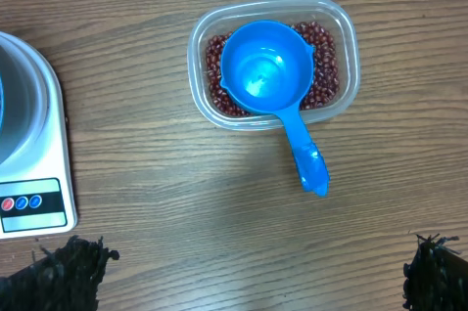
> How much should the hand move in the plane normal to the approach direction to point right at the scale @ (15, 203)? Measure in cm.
The gripper should go 26.2 cm to the left and 12.7 cm down.
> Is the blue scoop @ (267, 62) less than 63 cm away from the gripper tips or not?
yes
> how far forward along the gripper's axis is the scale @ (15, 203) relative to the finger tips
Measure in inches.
Approx. 8.1 in.
